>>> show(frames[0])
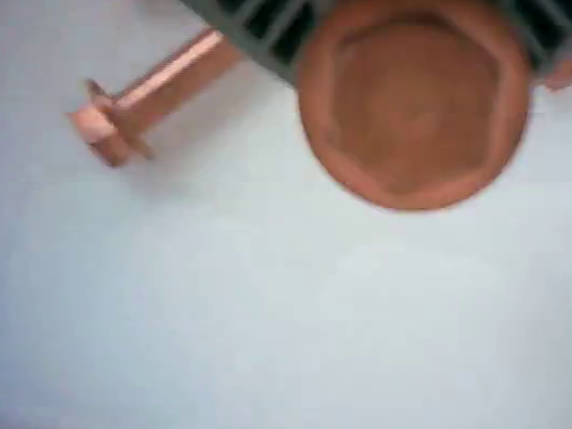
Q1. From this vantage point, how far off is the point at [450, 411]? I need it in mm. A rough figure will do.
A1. It's 246 millimeters away.

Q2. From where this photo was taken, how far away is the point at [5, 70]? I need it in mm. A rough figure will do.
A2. It's 231 millimeters away.

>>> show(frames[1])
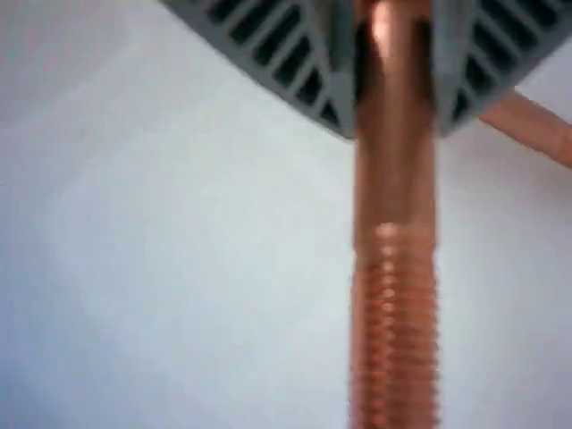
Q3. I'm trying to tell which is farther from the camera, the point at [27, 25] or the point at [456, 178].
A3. The point at [27, 25] is further.

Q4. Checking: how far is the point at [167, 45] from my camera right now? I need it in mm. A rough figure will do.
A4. It's about 201 millimeters away.

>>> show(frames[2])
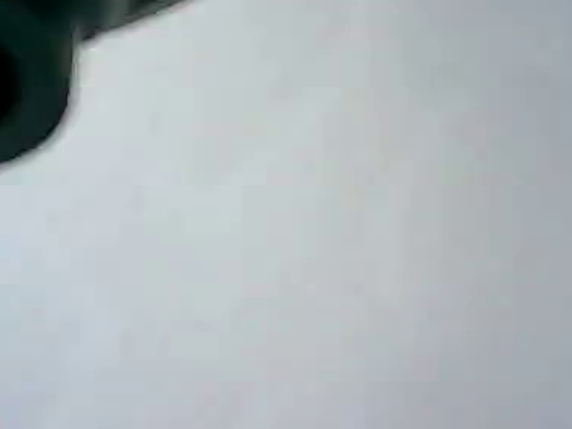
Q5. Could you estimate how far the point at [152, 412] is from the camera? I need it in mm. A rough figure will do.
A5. Somewhere near 244 millimeters.

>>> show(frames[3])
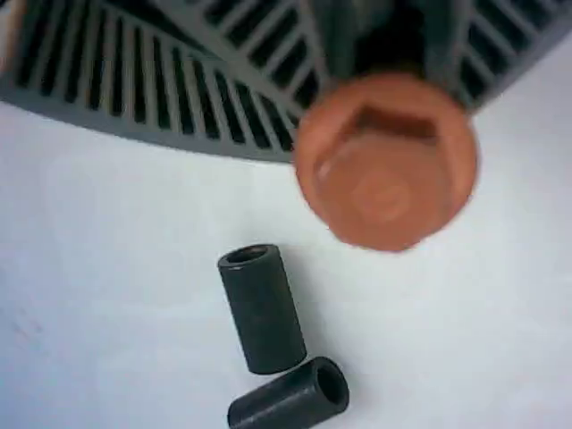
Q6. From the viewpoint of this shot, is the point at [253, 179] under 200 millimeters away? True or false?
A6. False

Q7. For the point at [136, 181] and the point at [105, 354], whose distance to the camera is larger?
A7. The point at [136, 181].

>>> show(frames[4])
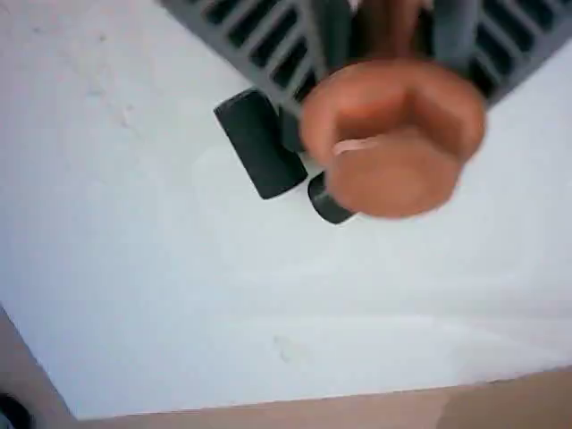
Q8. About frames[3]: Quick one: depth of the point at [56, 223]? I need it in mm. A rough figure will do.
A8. About 226 millimeters.

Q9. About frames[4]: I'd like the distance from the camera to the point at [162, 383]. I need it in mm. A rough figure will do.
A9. Estimated at 218 millimeters.

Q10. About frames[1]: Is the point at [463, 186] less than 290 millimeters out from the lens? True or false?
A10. True

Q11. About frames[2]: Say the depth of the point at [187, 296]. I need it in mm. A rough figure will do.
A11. Estimated at 227 millimeters.

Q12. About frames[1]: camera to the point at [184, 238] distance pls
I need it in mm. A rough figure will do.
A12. 233 millimeters.

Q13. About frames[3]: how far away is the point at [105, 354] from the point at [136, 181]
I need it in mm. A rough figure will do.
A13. They're about 100 millimeters apart.

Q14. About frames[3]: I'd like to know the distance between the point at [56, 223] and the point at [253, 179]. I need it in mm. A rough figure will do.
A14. roughly 116 millimeters

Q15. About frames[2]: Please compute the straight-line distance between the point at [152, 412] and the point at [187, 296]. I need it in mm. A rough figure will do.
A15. Around 49 millimeters, point to point.

